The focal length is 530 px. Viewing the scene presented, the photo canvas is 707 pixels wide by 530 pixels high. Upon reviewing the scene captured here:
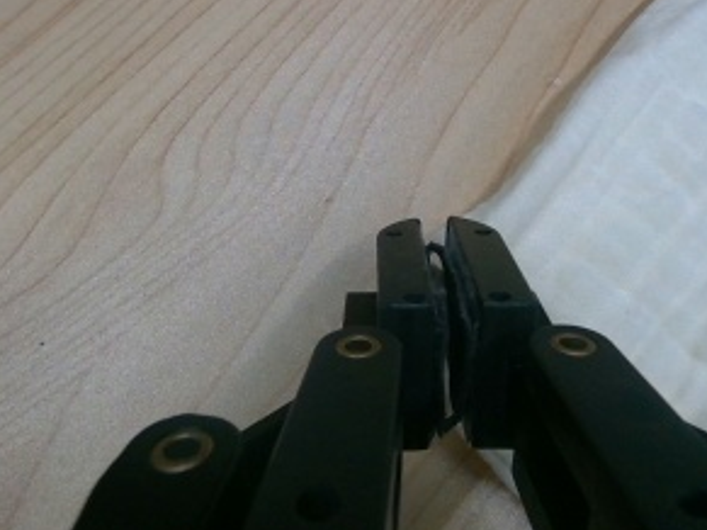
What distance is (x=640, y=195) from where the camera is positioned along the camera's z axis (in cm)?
11.8

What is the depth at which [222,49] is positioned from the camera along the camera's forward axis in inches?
5.15

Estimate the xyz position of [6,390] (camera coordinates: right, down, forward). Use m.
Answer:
(-0.068, 0.025, 0.109)

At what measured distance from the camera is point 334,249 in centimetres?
11.6

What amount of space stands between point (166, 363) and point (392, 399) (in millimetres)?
63

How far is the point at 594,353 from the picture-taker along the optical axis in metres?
0.069

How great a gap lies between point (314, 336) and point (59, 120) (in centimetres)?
7.8

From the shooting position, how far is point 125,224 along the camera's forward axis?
0.389ft

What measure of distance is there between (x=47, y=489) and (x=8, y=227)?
0.181 feet

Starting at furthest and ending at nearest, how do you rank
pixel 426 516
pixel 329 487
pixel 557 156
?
pixel 557 156 → pixel 426 516 → pixel 329 487

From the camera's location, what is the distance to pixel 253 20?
0.437 feet

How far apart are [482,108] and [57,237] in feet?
0.327

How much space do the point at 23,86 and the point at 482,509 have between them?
138mm

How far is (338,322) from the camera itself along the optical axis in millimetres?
111

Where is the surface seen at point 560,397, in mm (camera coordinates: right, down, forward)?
(25, 16, 62)

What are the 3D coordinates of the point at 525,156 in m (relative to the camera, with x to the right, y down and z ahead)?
(0.041, -0.025, 0.121)

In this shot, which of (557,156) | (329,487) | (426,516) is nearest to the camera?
(329,487)

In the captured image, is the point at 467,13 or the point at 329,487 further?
the point at 467,13

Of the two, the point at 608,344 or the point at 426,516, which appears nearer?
the point at 608,344

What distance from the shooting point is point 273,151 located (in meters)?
0.123

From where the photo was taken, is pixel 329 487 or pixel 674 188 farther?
pixel 674 188

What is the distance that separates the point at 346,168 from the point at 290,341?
4.1 cm

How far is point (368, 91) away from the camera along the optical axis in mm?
127
